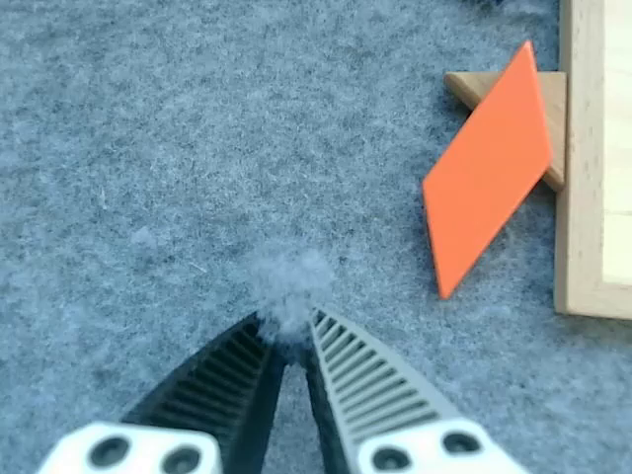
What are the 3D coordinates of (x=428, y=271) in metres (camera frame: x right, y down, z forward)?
(0.032, 0.010, 0.128)

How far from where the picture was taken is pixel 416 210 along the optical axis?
5.13 inches

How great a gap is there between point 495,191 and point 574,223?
25mm

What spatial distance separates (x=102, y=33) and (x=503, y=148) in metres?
0.129

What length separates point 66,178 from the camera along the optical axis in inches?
5.51

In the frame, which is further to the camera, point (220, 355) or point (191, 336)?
point (191, 336)

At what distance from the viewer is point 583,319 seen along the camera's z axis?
0.123 meters

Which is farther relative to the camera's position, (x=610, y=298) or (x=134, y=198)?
(x=134, y=198)

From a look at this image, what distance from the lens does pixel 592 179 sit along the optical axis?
0.395 feet

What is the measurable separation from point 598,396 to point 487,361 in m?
0.030

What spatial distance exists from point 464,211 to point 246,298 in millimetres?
66

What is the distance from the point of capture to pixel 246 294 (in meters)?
0.131

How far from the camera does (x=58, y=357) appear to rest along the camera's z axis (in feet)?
0.435

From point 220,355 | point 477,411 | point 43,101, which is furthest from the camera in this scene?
point 43,101

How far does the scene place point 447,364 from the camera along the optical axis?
0.124 meters

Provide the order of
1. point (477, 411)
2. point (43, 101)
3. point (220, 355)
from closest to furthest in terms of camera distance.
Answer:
point (220, 355), point (477, 411), point (43, 101)

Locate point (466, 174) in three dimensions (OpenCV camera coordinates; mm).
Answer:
(39, -16, 116)

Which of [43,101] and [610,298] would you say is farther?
[43,101]

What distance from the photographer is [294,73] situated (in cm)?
13.9

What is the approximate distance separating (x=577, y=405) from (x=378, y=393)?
2.75 inches

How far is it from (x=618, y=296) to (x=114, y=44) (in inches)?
6.54

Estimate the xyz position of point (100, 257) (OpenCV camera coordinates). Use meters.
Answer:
(-0.066, 0.006, 0.136)

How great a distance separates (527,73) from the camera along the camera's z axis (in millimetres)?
110
